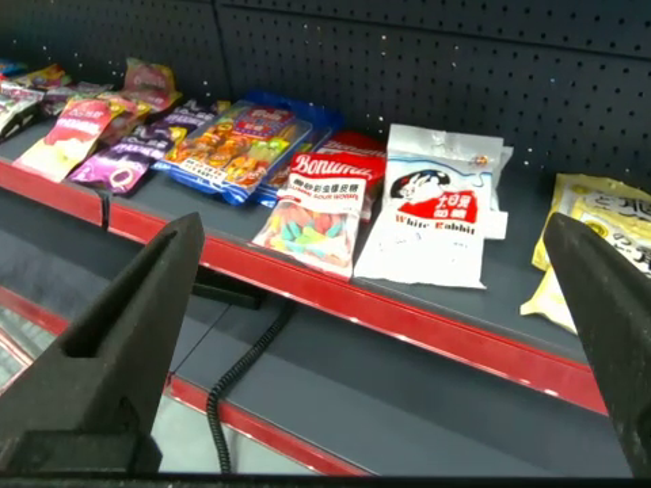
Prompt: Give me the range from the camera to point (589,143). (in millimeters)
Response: 573 mm.

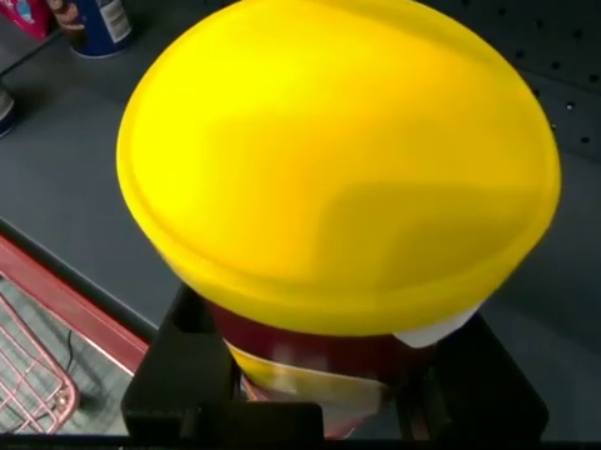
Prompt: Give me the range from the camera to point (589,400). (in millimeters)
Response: 243 mm.

